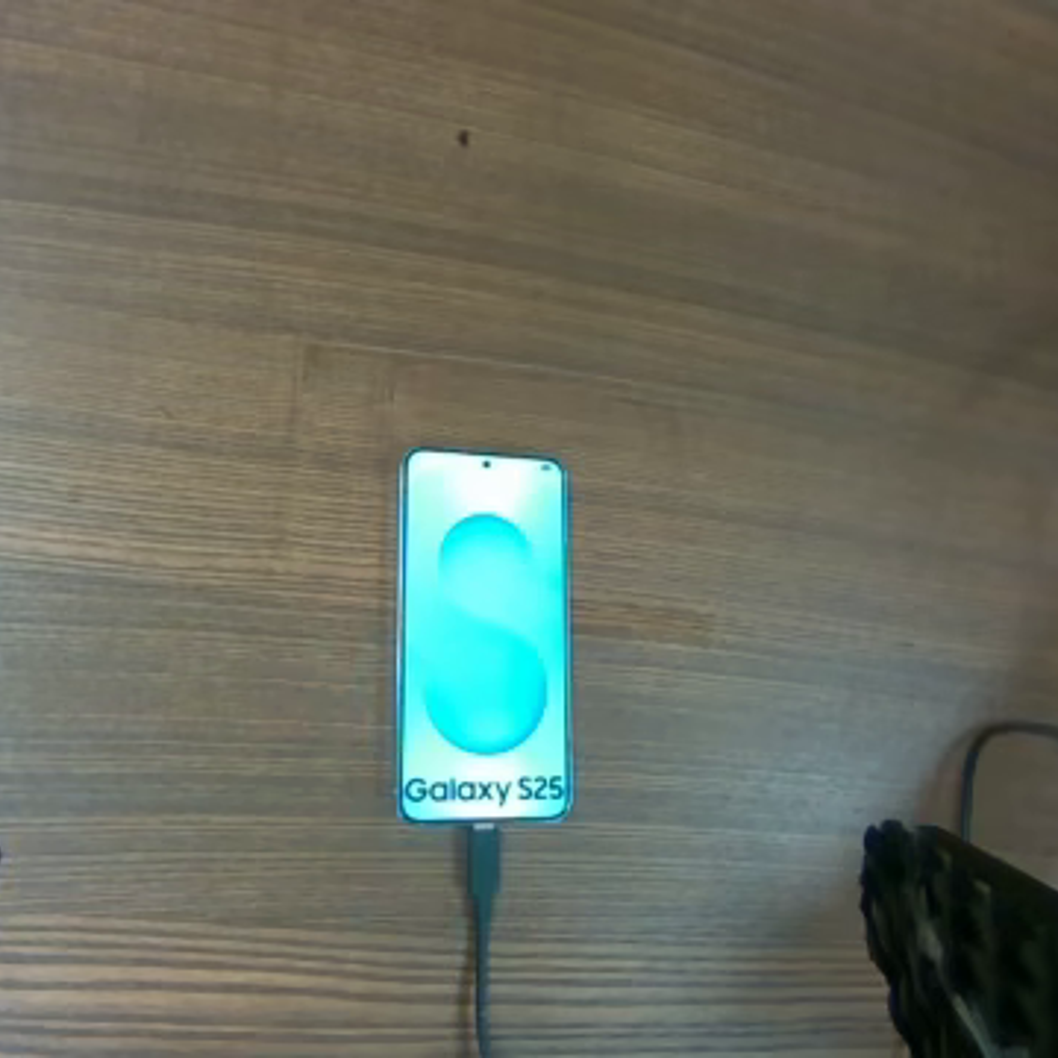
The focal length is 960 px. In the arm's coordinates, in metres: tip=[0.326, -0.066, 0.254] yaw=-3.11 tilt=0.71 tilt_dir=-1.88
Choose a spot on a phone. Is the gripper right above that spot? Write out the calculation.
Phone: at (486, 662)
Spot straight below the gripper: (237, 765)
Error right in the image ~ 0.094 m
Error up in the image ~ 0.039 m
Image right, in the arm's axes = (cos(yaw), sin(yaw)) = (cos(-3.11), sin(-3.11)) = (-1.000, -0.032)
Image up, in the arm's axes = (-sin(yaw), cos(yaw)) = (0.032, -1.000)
Move = error right * image right + error up * image up = 0.094 * (-1.000, -0.032) + 0.039 * (0.032, -1.000) = (-0.093, -0.042) m
New position = tip + move = (0.326, -0.066) + (-0.093, -0.042) = (0.233, -0.108) m
Distance to move = sqrt((-0.093)**2 + (-0.042)**2) = 0.102 m
Lined up (within 0.02 m)? 0.102 >= 0.02, so no
